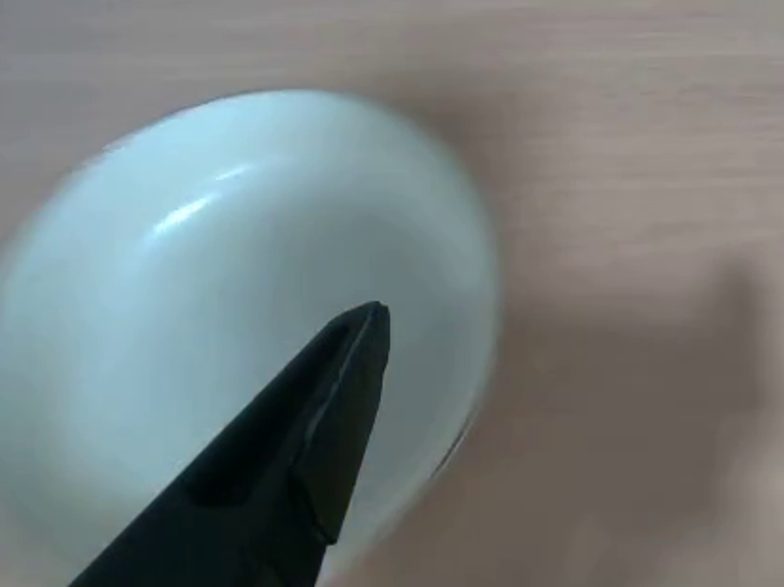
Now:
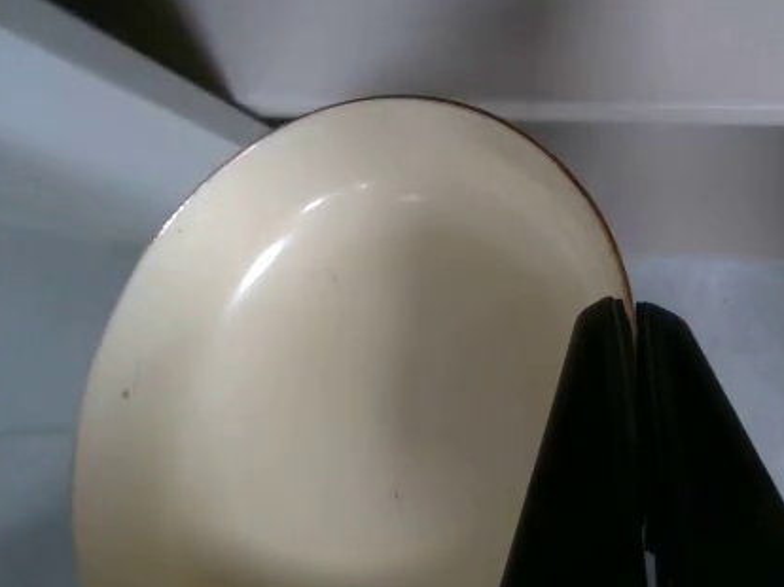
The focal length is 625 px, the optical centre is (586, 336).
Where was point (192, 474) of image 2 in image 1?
out of view
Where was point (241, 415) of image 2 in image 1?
out of view
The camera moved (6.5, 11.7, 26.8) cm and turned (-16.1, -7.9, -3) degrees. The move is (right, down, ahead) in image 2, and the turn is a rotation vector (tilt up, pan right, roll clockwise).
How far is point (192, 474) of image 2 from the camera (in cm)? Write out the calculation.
Same point in image 1: out of view, so can't triangulate
Depth ≈ 15.6 cm
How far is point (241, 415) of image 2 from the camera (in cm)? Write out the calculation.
Same point in image 1: out of view, so can't triangulate
Depth ≈ 16.1 cm
